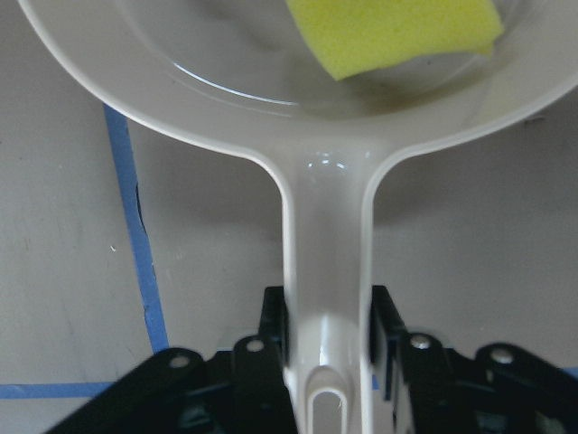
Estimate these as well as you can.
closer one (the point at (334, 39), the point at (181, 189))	point at (334, 39)
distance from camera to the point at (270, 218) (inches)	8.4
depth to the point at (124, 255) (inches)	8.7
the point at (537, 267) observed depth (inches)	8.4
